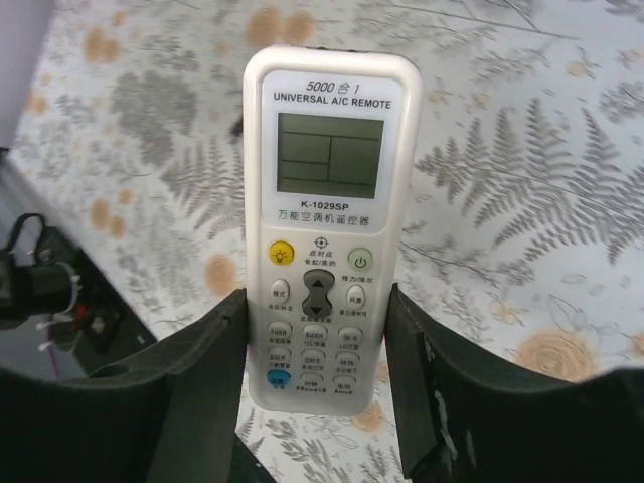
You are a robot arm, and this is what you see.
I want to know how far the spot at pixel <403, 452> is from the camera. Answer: That's 4.6 inches.
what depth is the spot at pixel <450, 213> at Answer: That's 11.1 inches.
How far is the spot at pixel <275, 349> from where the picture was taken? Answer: The spot at pixel <275, 349> sits about 5.6 inches away.
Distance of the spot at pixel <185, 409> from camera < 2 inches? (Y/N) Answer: N
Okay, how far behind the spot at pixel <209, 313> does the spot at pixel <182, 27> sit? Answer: Just about 12.2 inches.
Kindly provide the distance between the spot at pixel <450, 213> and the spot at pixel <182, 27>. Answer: About 13.8 inches.
